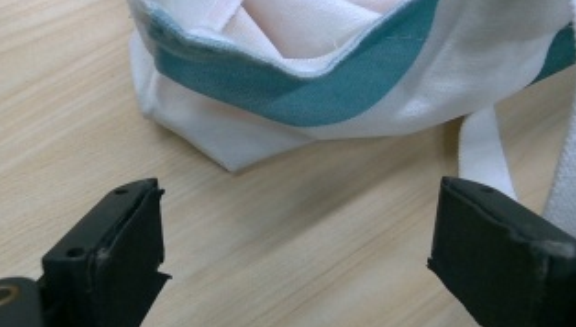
the surface at (96, 318) z distance from camera = 6.5 centimeters.
z offset the surface at (459, 223) from the surface at (560, 256) = 2.5 centimeters.
spatial distance the surface at (426, 289) to the surface at (459, 223) = 9.0 centimeters.
3D dist the surface at (560, 256) to the surface at (512, 142) = 14.4 centimeters.
the surface at (457, 173) distance from viewpoint = 18.9 centimeters.
distance from camera to the surface at (426, 289) = 16.6 centimeters.
range to the surface at (296, 261) = 16.7 centimeters.
measured distance the surface at (457, 173) to the surface at (296, 261) = 8.6 centimeters.
